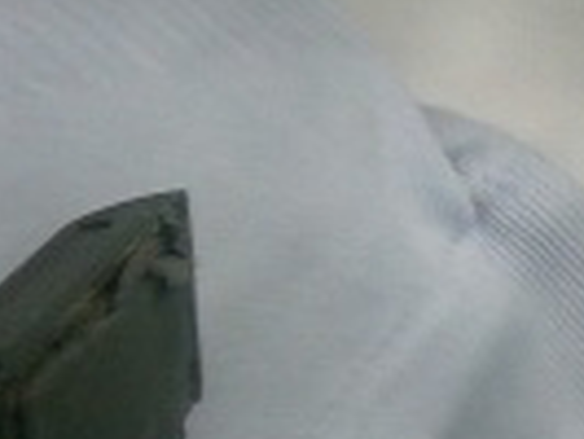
How far is the point at (85, 436) from me, looking through this camera? Give it in inches. Format: JSON
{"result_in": 3.1}
What's the range from the camera to the garment seen at (581, 335)? Give it in inches. Format: JSON
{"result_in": 6.4}
